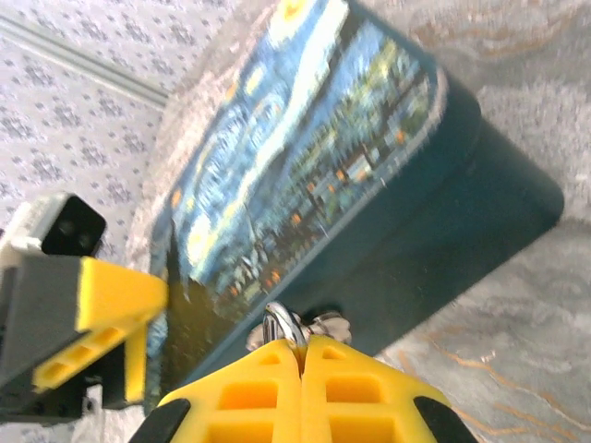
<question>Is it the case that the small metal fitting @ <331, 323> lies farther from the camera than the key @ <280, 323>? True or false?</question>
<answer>True</answer>
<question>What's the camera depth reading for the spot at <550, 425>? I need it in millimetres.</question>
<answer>That's 104 millimetres.</answer>
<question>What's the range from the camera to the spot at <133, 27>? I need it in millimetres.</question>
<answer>I'd estimate 645 millimetres.</answer>
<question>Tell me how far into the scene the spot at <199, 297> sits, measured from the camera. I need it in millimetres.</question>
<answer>The spot at <199, 297> sits about 144 millimetres away.</answer>
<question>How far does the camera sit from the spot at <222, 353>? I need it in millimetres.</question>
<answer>The depth is 120 millimetres.</answer>
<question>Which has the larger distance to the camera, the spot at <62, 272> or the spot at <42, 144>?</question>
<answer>The spot at <42, 144> is more distant.</answer>
